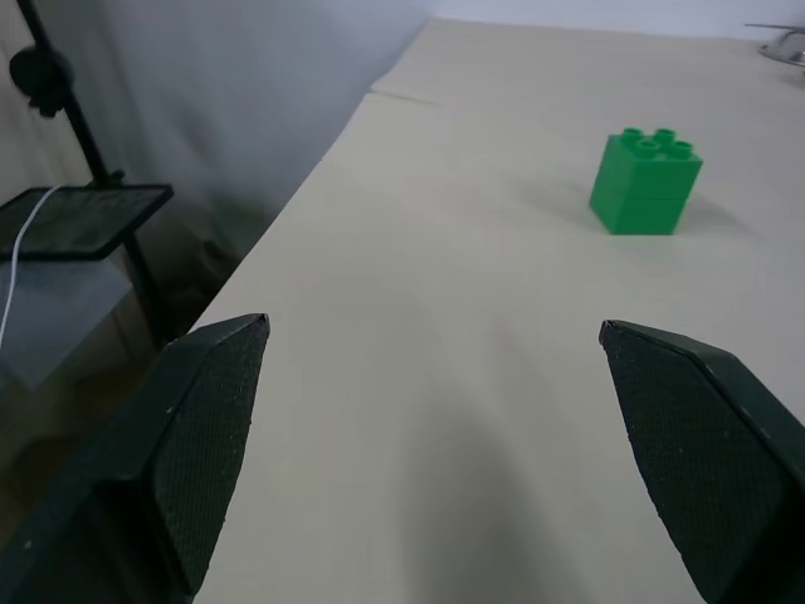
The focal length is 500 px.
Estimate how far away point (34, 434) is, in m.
0.765
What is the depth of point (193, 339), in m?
0.079
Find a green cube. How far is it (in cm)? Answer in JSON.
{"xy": [645, 185], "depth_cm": 23.2}
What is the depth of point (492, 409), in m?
0.157
